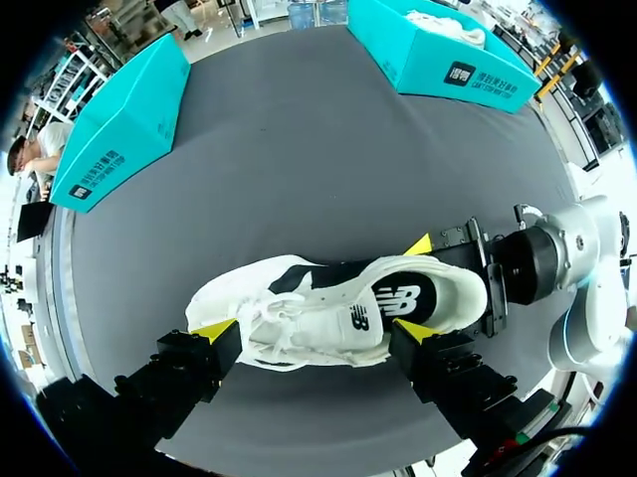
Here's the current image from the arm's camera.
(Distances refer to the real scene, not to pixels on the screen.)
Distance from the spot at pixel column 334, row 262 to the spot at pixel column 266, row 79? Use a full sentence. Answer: The estimated distance from the spot at pixel column 334, row 262 to the spot at pixel column 266, row 79 is 33.8 cm.
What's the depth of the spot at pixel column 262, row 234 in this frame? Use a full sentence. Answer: The spot at pixel column 262, row 234 sits 25.0 cm from the camera.
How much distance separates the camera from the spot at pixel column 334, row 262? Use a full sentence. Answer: The camera sees the spot at pixel column 334, row 262 at a depth of 24.2 cm.
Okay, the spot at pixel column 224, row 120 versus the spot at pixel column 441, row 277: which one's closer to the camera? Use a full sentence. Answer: Of the spot at pixel column 224, row 120 and the spot at pixel column 441, row 277, nearest the camera position is the spot at pixel column 441, row 277.
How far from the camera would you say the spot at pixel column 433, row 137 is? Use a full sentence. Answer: The picture puts the spot at pixel column 433, row 137 at a depth of 25.6 cm.
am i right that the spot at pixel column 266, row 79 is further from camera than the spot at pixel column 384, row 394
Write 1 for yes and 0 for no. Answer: 1
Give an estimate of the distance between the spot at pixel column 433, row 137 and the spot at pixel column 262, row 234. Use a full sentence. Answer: Going straight from the spot at pixel column 433, row 137 to the spot at pixel column 262, row 234 covers 28.8 cm.
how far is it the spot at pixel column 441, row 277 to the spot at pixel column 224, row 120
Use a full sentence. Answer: Going straight from the spot at pixel column 441, row 277 to the spot at pixel column 224, row 120 covers 37.1 cm.
